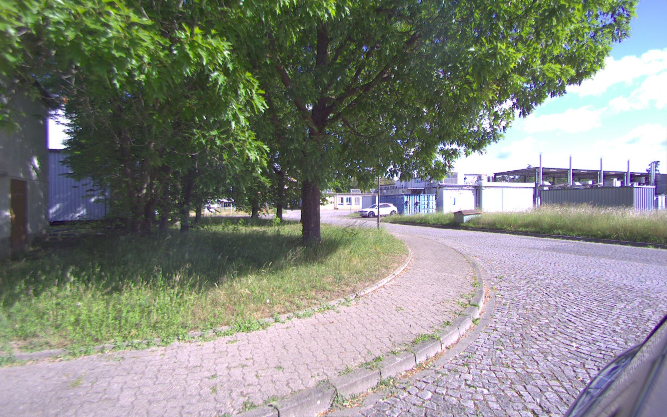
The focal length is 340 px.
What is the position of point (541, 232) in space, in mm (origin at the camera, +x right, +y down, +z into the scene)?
(10952, 1386, 17792)

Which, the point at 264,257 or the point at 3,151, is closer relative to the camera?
the point at 264,257

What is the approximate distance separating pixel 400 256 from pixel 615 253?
6.69 meters

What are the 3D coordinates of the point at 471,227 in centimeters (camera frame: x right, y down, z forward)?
(920, 140, 2221)

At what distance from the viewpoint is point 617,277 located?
7.00 metres

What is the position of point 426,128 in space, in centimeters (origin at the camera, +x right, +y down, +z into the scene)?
(229, -171, 807)

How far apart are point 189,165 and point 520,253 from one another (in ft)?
33.3

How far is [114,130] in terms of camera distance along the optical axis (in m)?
8.81

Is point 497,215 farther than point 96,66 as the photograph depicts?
Yes

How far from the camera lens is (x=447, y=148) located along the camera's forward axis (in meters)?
9.47

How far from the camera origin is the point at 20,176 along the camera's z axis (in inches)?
367

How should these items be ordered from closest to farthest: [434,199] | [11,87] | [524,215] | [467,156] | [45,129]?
[11,87] → [467,156] → [45,129] → [524,215] → [434,199]

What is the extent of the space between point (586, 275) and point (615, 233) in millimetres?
10409

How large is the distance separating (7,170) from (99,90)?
8.92 m

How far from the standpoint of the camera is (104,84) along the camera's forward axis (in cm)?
251

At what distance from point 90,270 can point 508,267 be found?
349 inches

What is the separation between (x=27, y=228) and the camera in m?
9.62

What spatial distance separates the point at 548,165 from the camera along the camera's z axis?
5556 cm

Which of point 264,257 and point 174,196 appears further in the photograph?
point 174,196

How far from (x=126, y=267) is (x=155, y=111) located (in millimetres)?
3659

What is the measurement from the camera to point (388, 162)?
25.7ft

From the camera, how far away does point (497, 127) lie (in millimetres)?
8711

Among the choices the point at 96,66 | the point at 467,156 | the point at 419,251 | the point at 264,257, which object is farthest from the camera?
the point at 419,251
